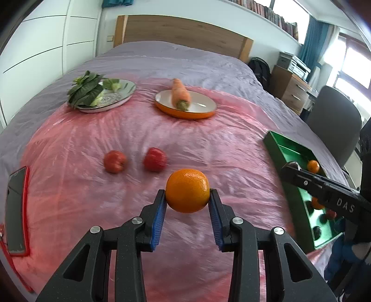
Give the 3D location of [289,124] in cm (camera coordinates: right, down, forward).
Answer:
(47.8, -15.0, 51.5)

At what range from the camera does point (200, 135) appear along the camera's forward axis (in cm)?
26.3

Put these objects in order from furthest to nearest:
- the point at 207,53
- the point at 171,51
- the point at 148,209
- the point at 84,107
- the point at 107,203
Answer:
1. the point at 207,53
2. the point at 171,51
3. the point at 84,107
4. the point at 107,203
5. the point at 148,209

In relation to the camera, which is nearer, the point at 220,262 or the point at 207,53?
the point at 220,262

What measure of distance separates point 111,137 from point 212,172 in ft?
0.593

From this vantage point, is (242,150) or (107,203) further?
(242,150)

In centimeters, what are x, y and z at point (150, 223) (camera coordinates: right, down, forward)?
(-2.1, 3.9, 7.6)

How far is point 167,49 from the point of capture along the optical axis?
3.123 ft

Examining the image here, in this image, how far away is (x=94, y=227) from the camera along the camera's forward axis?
0.065 metres

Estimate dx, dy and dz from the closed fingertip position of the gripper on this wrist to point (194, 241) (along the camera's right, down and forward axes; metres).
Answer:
(0.010, 0.058, 0.007)

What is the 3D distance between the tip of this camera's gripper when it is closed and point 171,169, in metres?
0.080

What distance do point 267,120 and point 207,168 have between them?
0.325 m

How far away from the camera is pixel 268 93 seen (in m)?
0.957

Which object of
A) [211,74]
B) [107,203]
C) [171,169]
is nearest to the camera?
[107,203]

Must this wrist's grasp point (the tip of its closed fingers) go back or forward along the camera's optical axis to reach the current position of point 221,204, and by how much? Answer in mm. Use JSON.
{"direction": "back", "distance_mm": 34}

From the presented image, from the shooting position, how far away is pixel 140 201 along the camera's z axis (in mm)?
159

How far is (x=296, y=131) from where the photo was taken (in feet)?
1.574

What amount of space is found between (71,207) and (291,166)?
276 mm

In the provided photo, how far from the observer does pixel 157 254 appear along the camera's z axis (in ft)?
0.392

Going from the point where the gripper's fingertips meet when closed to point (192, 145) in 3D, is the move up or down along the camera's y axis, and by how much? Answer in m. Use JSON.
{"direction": "up", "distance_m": 0.054}

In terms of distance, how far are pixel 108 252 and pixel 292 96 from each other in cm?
200.4

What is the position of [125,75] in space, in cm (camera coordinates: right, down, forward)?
(-22.6, -30.3, 43.7)

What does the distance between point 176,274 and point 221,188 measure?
129 millimetres

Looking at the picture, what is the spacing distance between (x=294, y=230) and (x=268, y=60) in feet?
6.562

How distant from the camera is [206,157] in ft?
0.760

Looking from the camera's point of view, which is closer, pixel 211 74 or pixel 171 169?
pixel 171 169

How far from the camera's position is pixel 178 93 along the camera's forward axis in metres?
0.322
